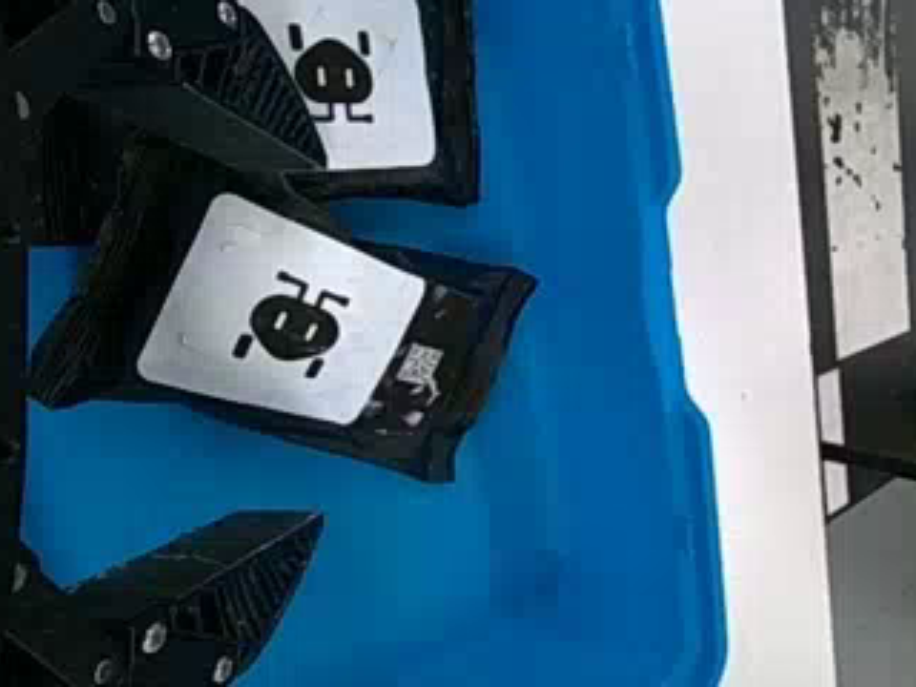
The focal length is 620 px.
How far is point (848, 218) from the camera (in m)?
1.74
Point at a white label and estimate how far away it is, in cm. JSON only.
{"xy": [287, 313], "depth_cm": 17.8}
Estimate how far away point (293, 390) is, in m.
0.19
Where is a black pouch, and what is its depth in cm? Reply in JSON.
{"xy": [324, 339], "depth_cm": 18.6}
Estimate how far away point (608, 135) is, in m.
0.22
